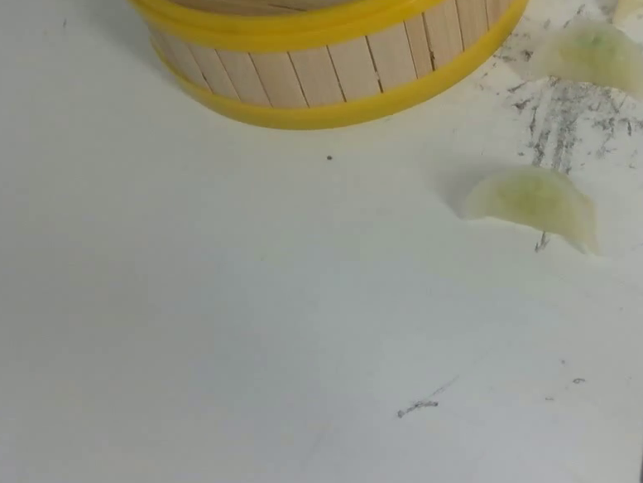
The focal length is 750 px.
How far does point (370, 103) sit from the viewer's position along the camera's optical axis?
38.0cm

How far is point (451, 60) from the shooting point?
1.227 ft

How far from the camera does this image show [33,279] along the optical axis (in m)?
0.393

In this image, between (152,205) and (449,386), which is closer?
(449,386)

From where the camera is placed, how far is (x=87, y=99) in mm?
461

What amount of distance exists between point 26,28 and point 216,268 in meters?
0.255

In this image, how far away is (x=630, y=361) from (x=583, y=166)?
0.327ft

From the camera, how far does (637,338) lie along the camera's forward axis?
11.24 inches

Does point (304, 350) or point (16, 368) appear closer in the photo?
point (304, 350)

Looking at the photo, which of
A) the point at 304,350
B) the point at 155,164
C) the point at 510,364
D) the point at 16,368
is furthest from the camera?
the point at 155,164

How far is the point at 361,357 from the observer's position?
1.038ft

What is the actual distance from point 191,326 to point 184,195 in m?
0.078

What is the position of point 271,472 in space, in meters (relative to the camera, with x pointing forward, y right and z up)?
(0.300, -0.020, -0.091)

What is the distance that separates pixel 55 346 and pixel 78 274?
3.8 cm

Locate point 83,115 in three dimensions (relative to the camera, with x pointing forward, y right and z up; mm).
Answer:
(454, -134, 72)

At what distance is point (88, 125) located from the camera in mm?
448

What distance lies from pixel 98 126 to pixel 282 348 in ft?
0.632

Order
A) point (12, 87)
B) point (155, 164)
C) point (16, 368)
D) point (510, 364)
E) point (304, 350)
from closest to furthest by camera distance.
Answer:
point (510, 364)
point (304, 350)
point (16, 368)
point (155, 164)
point (12, 87)

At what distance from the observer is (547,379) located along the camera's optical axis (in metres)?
0.287

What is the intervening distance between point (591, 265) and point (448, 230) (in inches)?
2.61

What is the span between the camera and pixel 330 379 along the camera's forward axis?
1.034 ft

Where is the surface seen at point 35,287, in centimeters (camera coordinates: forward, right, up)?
(39.0, -13.9, -2.3)

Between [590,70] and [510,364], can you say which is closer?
[510,364]
